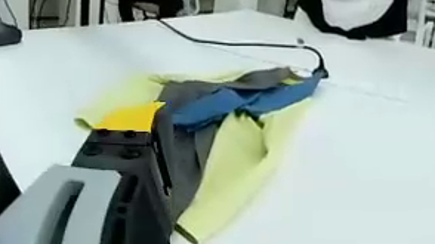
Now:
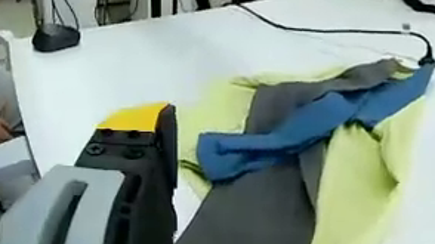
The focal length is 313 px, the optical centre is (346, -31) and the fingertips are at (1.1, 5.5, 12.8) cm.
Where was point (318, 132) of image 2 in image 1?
[212, 116]
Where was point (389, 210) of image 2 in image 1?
[263, 177]
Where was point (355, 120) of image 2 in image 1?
[244, 110]
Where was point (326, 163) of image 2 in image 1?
[216, 139]
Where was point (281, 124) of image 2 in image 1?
[182, 109]
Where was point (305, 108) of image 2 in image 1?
[203, 99]
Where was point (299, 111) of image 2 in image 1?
[198, 101]
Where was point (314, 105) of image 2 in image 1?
[211, 97]
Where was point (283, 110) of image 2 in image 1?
[185, 99]
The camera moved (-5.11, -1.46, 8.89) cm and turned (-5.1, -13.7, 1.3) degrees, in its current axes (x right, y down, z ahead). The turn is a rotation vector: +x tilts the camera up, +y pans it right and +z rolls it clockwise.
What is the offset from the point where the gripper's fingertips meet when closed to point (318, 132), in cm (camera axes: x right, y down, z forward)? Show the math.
Match in image 1: (212, 116)
Lens distortion: too large to triangulate
Depth ≈ 30.0 cm
Right of the camera ≈ -2.9 cm
Down from the camera ≈ 17.5 cm
From the fingertips = (right, down, depth) - fingertips = (-2.9, 17.5, 30.0) - (1.1, 5.5, 12.8) = (-4.0, 12.0, 17.2) cm
If I closed now, would that point be between the fingertips? no
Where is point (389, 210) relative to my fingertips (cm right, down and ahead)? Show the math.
Match in image 1: (263, 177)
Lens distortion: too large to triangulate
Depth ≈ 20.9 cm
Right of the camera ≈ 3.8 cm
Down from the camera ≈ 21.0 cm
From the fingertips = (right, down, depth) - fingertips = (3.8, 21.0, 20.9) - (1.1, 5.5, 12.8) = (2.7, 15.5, 8.1) cm
If I closed now, would that point be between the fingertips? no
